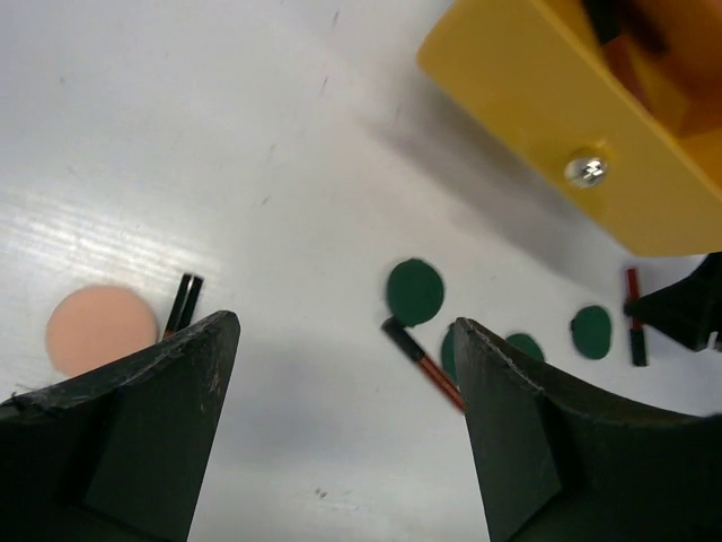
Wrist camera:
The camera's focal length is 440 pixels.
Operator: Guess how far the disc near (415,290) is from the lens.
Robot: about 13.8 in
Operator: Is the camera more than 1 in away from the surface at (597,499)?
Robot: yes
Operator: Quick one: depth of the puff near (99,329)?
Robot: about 10.4 in
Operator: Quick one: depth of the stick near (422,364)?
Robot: about 13.6 in
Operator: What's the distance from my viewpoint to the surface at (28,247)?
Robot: about 10.1 in
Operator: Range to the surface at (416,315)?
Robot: about 13.7 in
